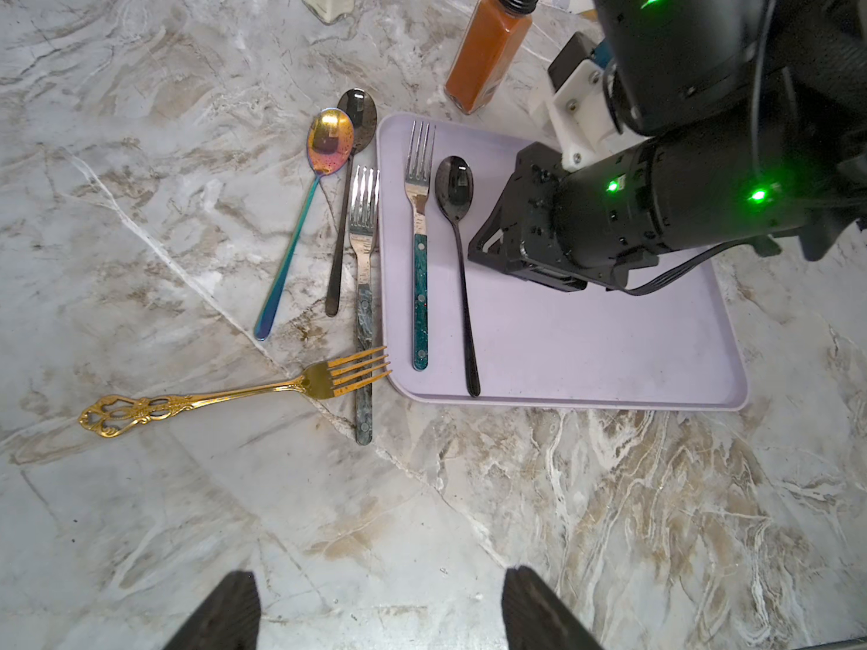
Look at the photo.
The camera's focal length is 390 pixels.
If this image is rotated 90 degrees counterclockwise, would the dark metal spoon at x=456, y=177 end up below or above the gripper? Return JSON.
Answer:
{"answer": "above"}
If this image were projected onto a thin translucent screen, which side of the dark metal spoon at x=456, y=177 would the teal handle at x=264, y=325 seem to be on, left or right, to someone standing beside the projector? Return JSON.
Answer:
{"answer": "left"}
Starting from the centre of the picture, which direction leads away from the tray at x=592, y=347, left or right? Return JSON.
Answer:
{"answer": "left"}
